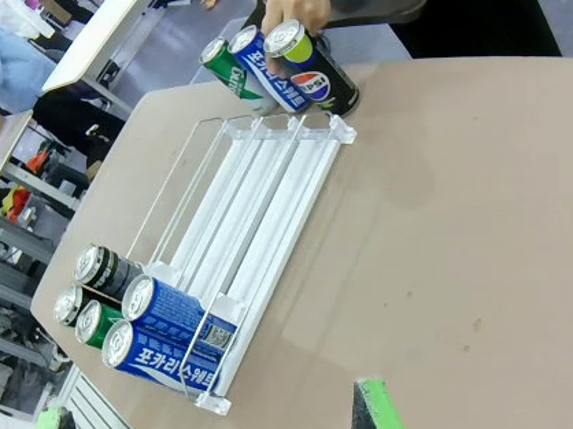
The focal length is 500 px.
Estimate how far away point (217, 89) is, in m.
0.904
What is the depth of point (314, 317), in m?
0.528
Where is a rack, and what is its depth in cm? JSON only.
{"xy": [225, 226], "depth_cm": 68.9}
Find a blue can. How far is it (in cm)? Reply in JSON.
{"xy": [145, 354], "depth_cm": 49.8}
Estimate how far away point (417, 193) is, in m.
0.502
